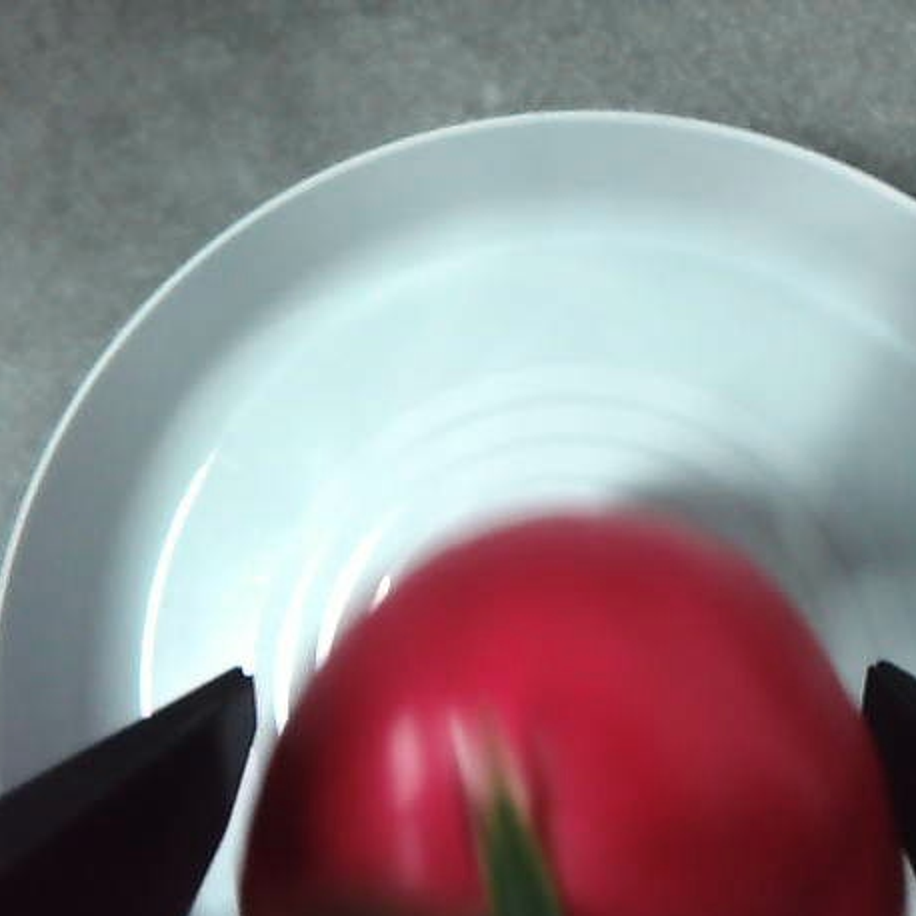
For alignment with the plate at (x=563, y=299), how should the TCP move across and up or down in its own frame (millimetres)?

You'd go 0 mm left and 45 mm up.

Please say distance from gripper finger tip until the tomato. (in millimetres)

I'd put it at 39 mm.

how far ahead along the gripper direction is the plate
(in millimetres)

It's 49 mm.

